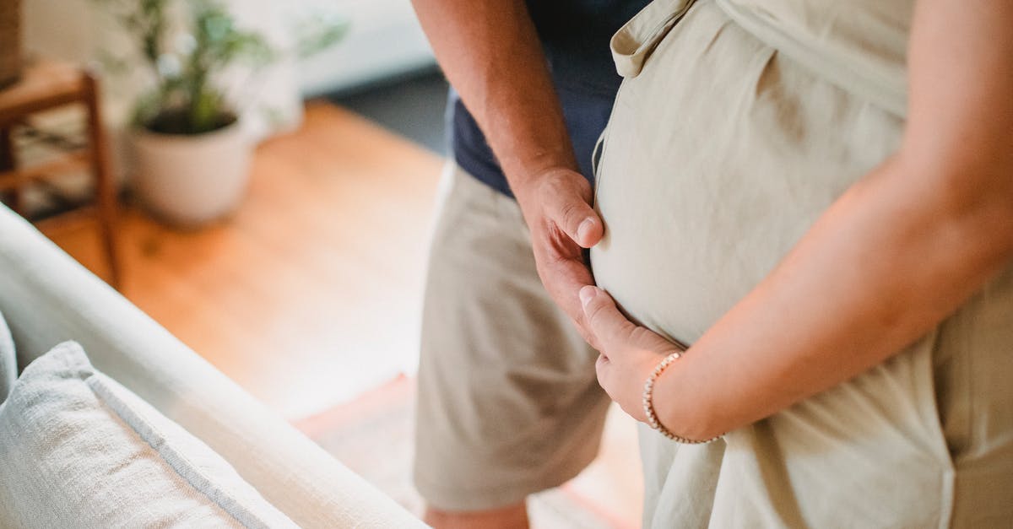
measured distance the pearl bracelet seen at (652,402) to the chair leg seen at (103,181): 1.37 m
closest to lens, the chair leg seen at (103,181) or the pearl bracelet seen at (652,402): the pearl bracelet
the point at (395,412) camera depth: 2.26 m
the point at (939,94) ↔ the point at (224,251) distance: 1.77 m
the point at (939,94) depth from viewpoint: 1.11 m
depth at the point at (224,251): 2.67 m
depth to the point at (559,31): 1.45 m
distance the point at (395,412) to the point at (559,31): 0.95 m
